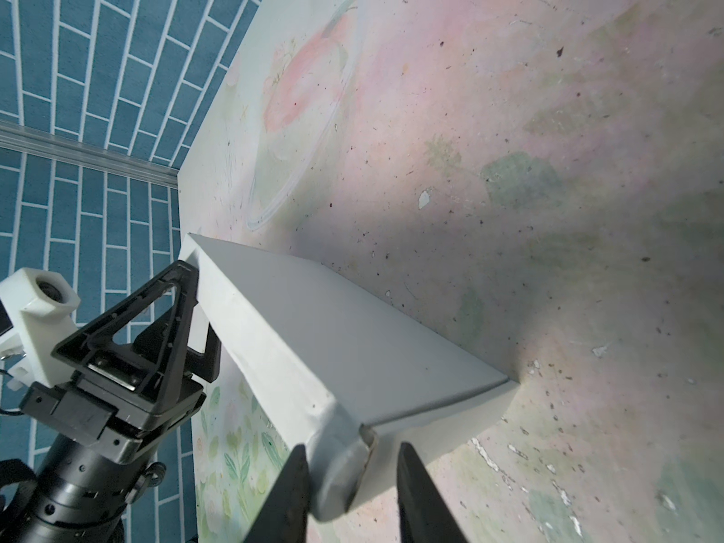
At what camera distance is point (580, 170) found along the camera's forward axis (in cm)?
16.9

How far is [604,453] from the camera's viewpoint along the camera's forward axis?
0.497 feet

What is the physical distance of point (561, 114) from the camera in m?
0.178

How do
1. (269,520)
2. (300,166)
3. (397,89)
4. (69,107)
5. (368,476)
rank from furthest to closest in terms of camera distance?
(69,107)
(300,166)
(397,89)
(368,476)
(269,520)

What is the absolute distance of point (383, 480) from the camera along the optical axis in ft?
0.311

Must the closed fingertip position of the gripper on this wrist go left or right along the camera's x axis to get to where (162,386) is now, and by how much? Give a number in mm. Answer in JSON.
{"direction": "left", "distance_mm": 107}

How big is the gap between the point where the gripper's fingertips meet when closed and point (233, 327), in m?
0.085

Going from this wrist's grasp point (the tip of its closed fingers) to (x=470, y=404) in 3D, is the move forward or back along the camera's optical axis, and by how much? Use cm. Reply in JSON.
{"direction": "forward", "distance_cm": 3.7}

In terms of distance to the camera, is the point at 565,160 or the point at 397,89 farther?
the point at 397,89

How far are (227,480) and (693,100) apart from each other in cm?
57.3

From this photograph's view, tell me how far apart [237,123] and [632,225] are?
511 mm

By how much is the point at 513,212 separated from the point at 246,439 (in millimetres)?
407

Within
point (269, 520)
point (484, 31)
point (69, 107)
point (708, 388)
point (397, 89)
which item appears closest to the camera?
point (269, 520)

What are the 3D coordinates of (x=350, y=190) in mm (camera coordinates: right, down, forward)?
(-12, -71, 293)

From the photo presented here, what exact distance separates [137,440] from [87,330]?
65mm

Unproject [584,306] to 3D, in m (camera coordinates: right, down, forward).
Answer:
(0.114, 0.017, 0.163)

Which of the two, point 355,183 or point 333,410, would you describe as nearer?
point 333,410

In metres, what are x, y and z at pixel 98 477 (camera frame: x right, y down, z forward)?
(-0.157, 0.115, 0.171)

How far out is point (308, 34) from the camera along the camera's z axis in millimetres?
363

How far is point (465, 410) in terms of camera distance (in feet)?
0.404

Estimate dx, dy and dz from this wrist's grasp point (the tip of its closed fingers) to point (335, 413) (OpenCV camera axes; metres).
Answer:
(-0.003, -0.014, -0.002)

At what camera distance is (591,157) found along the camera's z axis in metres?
0.167

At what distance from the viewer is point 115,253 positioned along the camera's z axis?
61.6 centimetres

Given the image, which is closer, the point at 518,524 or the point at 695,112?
the point at 695,112

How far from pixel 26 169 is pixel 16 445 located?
46.1 cm

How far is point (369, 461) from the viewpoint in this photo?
0.276 feet

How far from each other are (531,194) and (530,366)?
0.093 m
